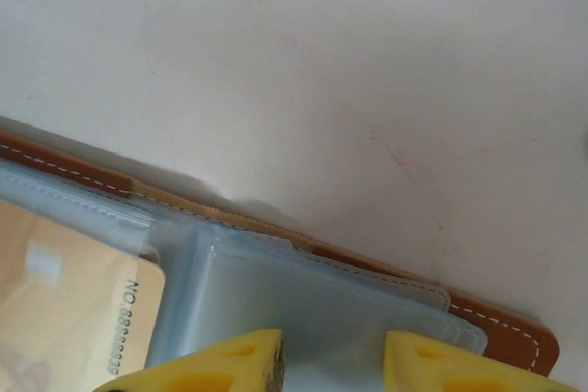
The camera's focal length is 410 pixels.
- Side of the card holder at (513, 333) with respect to the end effector: left or right?
= right
- Please estimate the fingertips' distance from the tan card at (62, 308). [mm] Leave out the unit.
= 64
